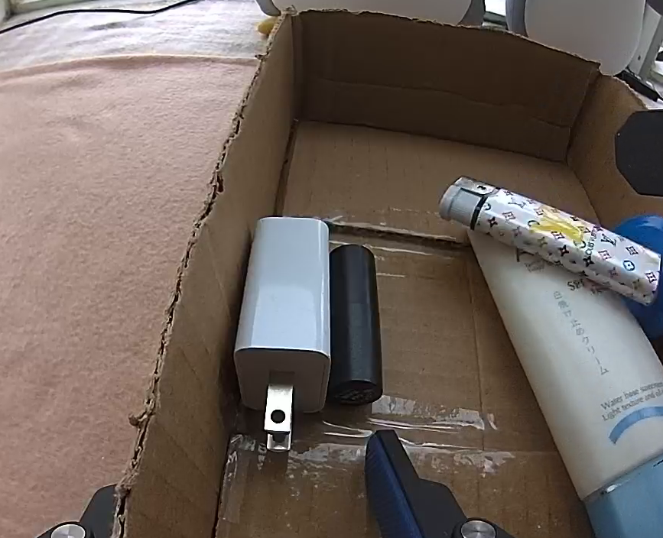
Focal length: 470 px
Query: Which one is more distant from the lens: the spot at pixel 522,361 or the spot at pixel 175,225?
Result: the spot at pixel 175,225
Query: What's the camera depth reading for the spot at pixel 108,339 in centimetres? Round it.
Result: ~15 centimetres
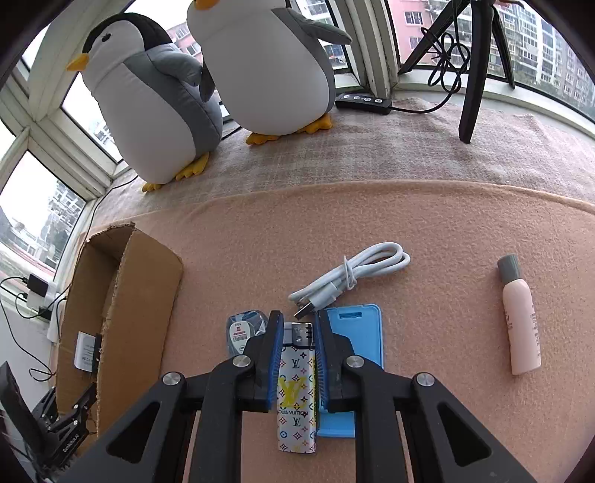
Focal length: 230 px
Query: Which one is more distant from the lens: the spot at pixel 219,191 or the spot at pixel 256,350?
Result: the spot at pixel 219,191
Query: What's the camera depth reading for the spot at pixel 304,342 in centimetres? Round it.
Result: ~12 centimetres
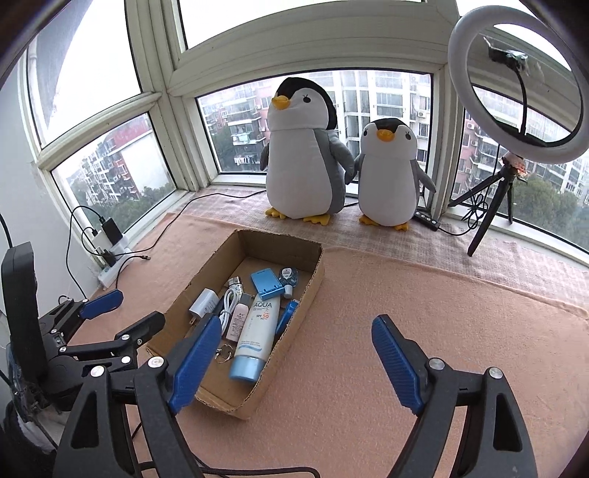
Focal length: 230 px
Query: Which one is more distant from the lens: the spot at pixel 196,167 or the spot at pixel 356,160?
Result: the spot at pixel 196,167
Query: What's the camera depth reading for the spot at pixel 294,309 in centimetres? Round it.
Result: ~28 centimetres
